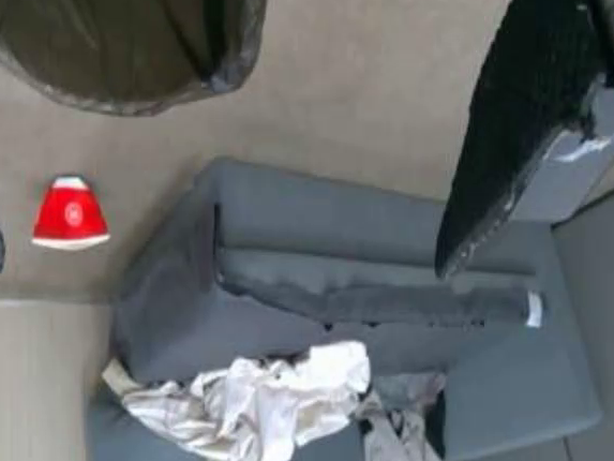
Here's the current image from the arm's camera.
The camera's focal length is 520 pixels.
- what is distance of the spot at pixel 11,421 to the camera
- 1.42 metres.
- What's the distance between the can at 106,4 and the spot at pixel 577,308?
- 1.77 metres.
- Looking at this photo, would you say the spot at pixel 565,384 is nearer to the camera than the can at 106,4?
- No.
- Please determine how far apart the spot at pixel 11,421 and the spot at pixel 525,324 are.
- 1.53 metres.
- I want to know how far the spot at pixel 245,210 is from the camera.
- 1.13 metres.
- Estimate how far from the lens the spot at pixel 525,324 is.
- 1.65 metres.
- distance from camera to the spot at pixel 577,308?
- 1.84 metres.
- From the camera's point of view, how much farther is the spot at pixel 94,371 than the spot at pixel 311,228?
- 0.35 metres.
